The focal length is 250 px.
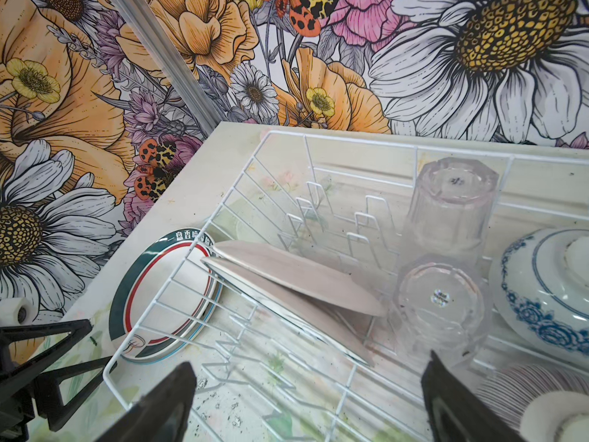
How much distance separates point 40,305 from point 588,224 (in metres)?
0.889

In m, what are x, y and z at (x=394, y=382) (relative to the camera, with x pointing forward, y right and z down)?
(0.244, 0.106, 0.158)

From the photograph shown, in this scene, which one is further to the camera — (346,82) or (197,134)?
(197,134)

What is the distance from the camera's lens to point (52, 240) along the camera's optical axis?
20.33 inches

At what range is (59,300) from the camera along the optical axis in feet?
1.777

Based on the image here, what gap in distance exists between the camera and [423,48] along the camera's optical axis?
333mm

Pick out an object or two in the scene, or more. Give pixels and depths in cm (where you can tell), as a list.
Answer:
- dish rack (416, 147)
- bowl (581, 298): 16.7 cm

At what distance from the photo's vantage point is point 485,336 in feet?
0.508

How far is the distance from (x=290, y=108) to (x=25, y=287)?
614mm

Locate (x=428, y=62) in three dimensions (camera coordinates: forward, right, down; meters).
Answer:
(0.343, 0.187, -0.204)

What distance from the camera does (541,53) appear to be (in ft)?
0.901

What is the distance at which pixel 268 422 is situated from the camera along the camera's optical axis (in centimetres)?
27.0

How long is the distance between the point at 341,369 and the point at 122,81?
66.2 centimetres

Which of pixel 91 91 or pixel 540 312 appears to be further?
pixel 91 91

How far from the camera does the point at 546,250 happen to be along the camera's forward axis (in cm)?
19.4

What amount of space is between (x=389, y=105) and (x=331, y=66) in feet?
0.381

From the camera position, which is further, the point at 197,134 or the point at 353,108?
the point at 197,134

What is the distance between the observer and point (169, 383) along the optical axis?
3.05 inches
